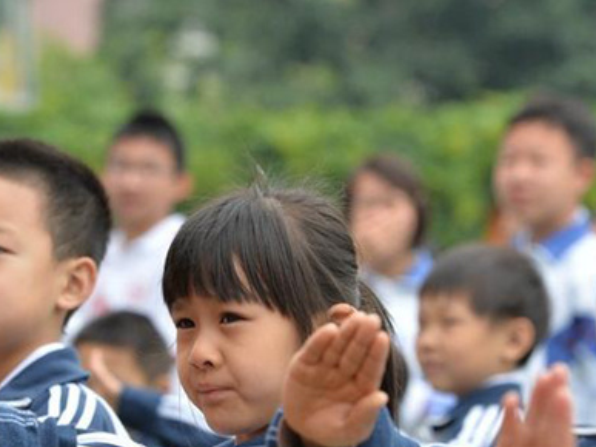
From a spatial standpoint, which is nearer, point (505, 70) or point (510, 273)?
point (510, 273)

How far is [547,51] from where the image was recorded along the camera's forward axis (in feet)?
175

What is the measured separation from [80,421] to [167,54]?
47.9 metres

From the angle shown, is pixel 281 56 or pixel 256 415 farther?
pixel 281 56

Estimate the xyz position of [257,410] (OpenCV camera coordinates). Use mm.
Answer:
(-62, 288, 5712)

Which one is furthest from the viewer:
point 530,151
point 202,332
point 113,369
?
point 530,151

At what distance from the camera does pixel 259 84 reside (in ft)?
174

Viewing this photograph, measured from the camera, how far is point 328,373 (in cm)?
415

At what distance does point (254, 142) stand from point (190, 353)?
24.6 meters

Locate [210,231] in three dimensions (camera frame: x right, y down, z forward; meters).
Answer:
(-0.14, 0.01, 5.78)

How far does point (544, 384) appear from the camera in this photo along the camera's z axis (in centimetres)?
369

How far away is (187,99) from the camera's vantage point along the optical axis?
5341cm

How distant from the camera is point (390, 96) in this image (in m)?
52.3

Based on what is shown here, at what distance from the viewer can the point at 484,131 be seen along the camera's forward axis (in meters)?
30.2

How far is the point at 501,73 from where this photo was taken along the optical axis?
178 feet

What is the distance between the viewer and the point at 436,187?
30342 millimetres

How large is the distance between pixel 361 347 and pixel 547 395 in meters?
0.45

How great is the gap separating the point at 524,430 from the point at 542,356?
26.7 feet

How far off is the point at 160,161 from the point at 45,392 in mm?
7618

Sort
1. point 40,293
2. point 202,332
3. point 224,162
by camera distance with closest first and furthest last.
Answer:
point 202,332 → point 40,293 → point 224,162

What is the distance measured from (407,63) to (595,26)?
273 cm

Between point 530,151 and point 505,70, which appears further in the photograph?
point 505,70

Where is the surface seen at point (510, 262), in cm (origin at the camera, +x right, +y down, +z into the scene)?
(59, 11, 1039)
